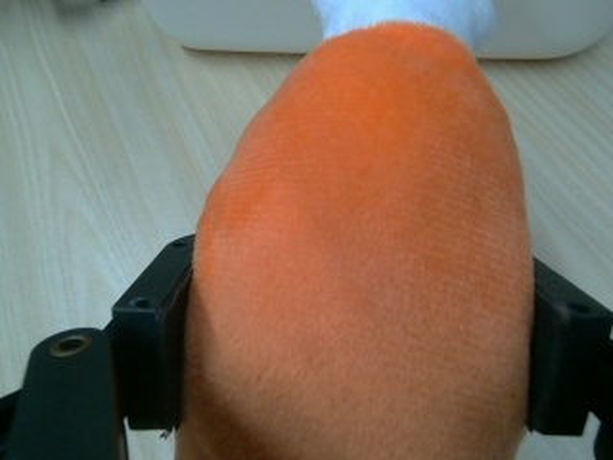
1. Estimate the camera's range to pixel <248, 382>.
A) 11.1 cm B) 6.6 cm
B
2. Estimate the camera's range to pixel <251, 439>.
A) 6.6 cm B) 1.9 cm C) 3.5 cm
A
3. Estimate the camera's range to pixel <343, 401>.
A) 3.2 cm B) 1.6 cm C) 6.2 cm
C
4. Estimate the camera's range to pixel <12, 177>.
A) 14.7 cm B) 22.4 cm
B
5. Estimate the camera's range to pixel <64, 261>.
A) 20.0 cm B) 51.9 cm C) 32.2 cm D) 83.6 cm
A
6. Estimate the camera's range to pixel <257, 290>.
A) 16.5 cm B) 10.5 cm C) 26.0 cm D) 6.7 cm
D
